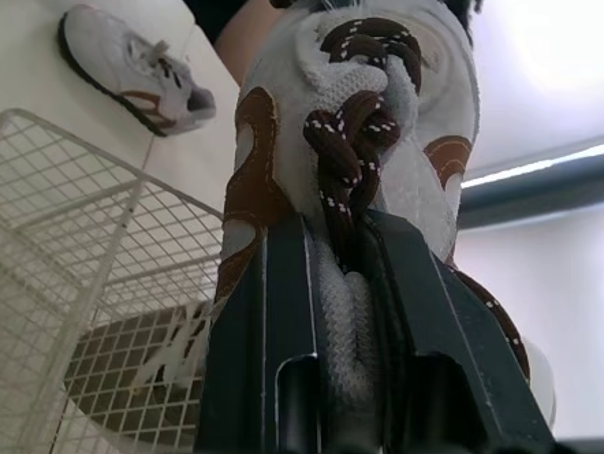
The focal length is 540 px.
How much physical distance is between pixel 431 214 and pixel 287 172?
3.1cm

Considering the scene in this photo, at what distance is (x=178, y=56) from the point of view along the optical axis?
614 millimetres

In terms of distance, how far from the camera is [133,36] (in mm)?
478

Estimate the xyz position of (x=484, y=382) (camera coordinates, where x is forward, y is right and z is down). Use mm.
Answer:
(62, 21, 18)

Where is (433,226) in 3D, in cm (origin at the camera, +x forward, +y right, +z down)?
(10.6, 2.6, 0.0)

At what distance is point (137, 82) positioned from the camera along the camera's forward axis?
46.5 cm

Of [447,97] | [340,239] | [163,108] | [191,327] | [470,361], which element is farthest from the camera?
[163,108]

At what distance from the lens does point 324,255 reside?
85mm

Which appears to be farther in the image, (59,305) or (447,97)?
(59,305)

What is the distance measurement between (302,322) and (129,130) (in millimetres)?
478

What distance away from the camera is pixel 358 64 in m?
0.101

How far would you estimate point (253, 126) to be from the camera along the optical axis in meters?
0.113

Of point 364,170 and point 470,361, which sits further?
point 364,170

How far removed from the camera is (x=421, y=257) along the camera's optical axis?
0.077 meters

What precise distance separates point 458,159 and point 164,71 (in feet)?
1.335

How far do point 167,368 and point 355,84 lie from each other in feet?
0.733

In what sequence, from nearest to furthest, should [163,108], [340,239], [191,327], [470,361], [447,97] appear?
[470,361] < [340,239] < [447,97] < [191,327] < [163,108]

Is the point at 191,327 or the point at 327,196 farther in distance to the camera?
the point at 191,327

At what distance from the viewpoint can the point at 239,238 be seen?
0.344 feet

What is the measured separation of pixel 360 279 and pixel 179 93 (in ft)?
1.468

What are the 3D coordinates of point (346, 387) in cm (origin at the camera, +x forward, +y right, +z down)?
(6.8, 0.6, 2.0)

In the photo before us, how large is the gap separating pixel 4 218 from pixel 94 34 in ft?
0.575

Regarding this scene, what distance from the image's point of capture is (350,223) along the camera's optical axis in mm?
88
